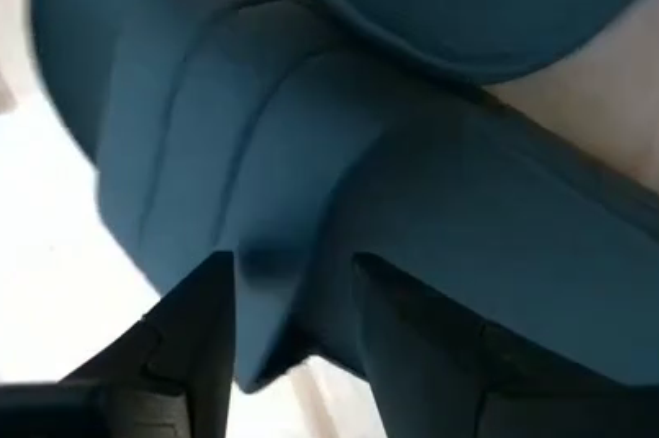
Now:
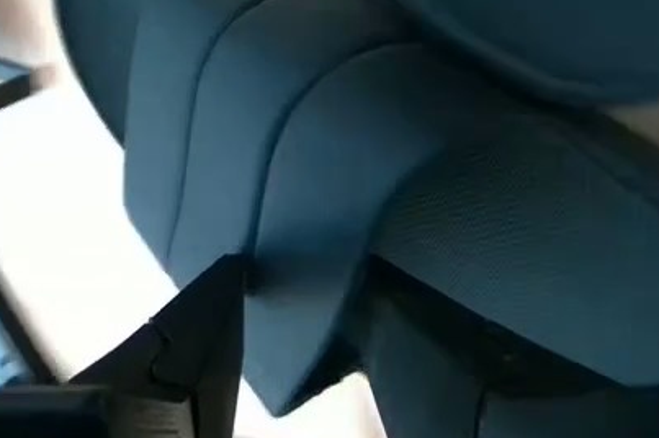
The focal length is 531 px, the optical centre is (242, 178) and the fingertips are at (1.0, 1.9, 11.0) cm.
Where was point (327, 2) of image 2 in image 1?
[286, 13]
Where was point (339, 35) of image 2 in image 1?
[297, 41]
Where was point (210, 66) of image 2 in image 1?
[187, 72]
